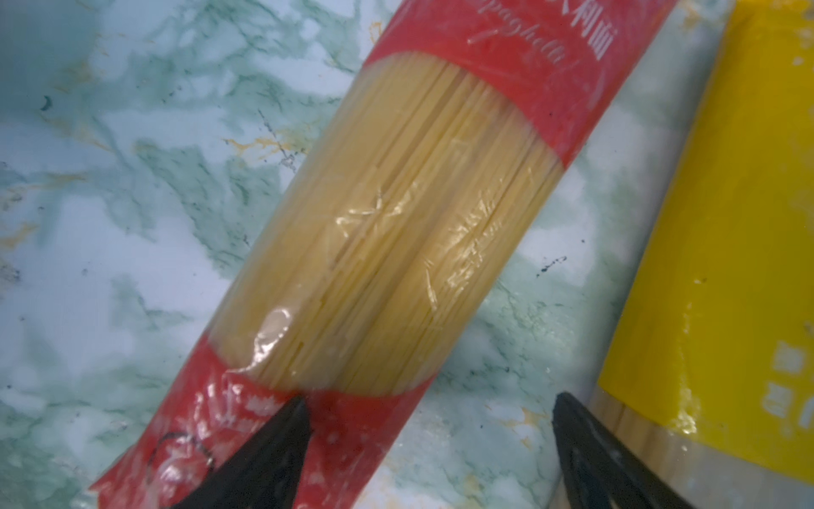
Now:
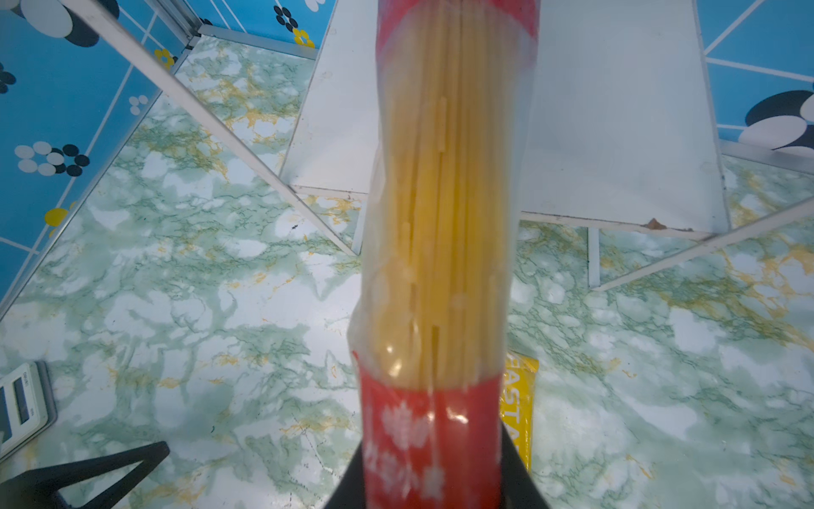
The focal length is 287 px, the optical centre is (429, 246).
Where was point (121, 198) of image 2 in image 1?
out of view
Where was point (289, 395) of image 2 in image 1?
[253, 67]
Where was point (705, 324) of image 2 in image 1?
out of view
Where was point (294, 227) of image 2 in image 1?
out of view
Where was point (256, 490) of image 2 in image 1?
[164, 261]
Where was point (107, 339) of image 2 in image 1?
out of view
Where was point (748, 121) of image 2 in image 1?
out of view
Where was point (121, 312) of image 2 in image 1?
out of view
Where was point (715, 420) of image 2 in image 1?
out of view
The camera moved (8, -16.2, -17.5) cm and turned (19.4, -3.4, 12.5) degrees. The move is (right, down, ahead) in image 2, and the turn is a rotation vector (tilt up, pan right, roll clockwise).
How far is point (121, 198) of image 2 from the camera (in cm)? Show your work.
In image 1: out of view, so can't triangulate
Estimated depth: about 40.5 cm
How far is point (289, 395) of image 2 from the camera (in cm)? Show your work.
In image 1: (253, 67)
Lens distortion: small, but non-square pixels can throw off triangulation
Estimated depth: about 31.2 cm
